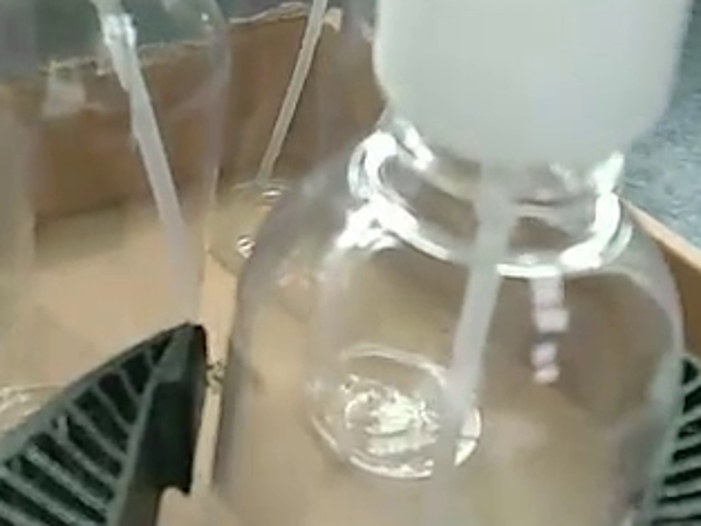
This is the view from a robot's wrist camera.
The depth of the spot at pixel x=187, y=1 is 5 inches.
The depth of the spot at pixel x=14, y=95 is 5 inches.
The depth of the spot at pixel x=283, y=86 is 9 inches.
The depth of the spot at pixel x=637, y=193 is 11 inches.
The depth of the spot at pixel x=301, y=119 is 9 inches.
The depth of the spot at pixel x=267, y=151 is 9 inches.
